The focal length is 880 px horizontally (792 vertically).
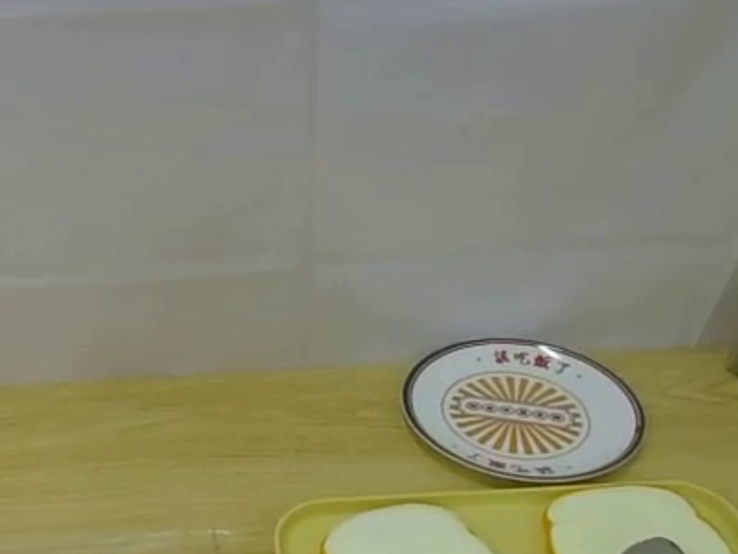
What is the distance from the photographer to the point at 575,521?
56.1 centimetres

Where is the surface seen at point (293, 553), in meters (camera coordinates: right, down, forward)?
(-0.045, 0.188, 0.522)

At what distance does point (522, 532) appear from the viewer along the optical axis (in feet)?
1.807

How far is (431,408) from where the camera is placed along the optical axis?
672 millimetres

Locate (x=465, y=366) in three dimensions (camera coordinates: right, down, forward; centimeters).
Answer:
(7.7, 8.2, 71.8)

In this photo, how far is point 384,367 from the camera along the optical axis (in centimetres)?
72.7

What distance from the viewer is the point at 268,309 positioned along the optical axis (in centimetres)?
67.4

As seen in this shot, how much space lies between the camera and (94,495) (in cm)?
57.2

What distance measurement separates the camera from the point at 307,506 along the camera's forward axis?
559 millimetres

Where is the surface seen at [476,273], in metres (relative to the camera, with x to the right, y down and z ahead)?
(0.082, -0.001, 0.700)

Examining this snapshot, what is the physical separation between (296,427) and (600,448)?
21.9 cm

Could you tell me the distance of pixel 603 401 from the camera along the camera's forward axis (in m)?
0.687

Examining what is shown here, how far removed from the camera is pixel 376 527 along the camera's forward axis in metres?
0.543

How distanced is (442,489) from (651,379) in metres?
0.232
